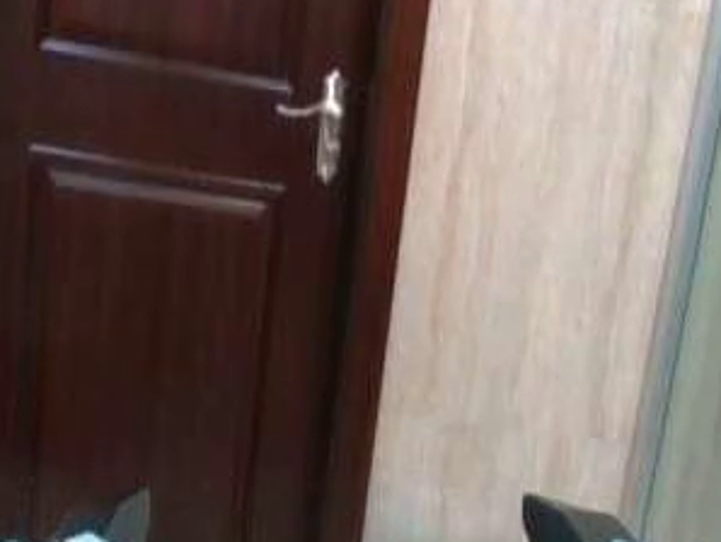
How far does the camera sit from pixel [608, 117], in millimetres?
1384 millimetres
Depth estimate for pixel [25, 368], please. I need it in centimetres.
133.0 centimetres
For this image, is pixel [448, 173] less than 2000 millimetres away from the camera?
yes
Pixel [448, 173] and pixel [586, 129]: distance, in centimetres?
25.1 centimetres
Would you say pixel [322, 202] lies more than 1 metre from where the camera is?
yes
